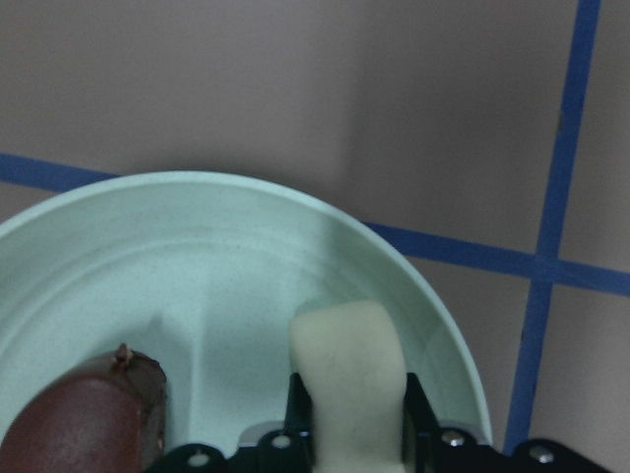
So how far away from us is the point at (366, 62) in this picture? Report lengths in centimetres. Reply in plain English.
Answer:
From the lens, the point at (366, 62) is about 17.4 centimetres away.
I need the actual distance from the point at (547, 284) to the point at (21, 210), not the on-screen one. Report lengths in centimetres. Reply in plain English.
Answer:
The point at (547, 284) and the point at (21, 210) are 20.1 centimetres apart.
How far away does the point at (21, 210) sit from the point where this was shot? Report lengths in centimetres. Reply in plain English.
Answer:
Relative to the camera, the point at (21, 210) sits at a depth of 15.9 centimetres.
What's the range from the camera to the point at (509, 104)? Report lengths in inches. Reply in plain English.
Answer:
The point at (509, 104) has a depth from the camera of 7.2 inches.
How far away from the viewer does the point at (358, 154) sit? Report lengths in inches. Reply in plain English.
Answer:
The point at (358, 154) lies at roughly 6.9 inches from the camera.
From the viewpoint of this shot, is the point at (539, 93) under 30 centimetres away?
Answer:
Yes.
